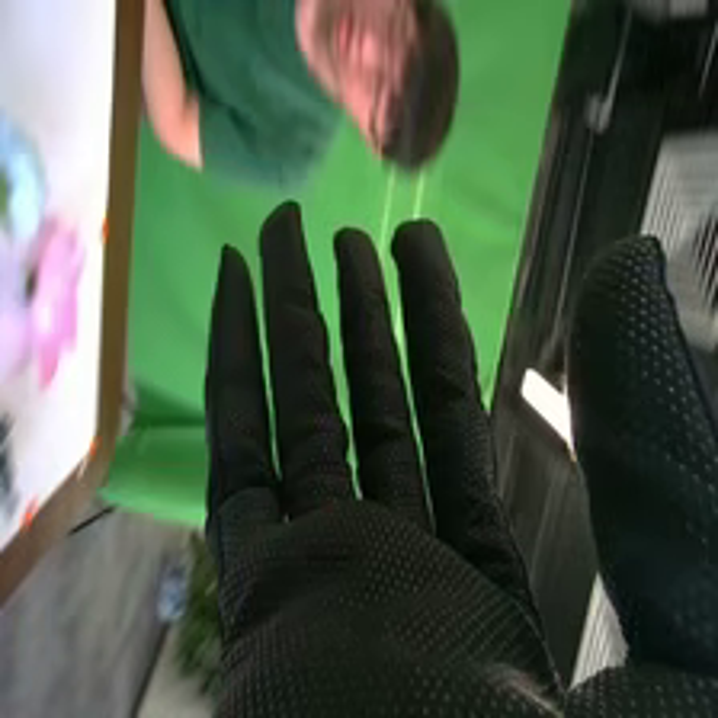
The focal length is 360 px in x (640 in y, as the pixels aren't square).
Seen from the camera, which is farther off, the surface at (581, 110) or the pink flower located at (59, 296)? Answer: The surface at (581, 110)
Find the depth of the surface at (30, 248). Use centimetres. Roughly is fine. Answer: 28 centimetres
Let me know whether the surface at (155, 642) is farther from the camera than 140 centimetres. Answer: Yes
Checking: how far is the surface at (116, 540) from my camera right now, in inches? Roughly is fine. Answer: 74 inches
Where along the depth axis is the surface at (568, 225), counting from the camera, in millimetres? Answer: 2456 millimetres
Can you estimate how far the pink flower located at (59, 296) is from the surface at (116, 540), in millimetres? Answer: 1990 millimetres
